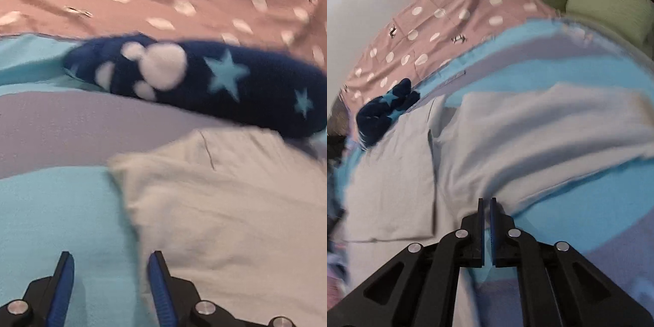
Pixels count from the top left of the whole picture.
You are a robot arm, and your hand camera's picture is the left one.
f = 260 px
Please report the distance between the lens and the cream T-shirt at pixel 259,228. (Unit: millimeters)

161 millimeters.

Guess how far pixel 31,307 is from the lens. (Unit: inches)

2.6 inches.

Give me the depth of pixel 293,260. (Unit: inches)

5.9 inches.

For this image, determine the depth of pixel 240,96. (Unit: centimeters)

28.5 centimeters.

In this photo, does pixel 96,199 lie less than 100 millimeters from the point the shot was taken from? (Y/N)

N.

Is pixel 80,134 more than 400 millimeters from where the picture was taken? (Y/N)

N.

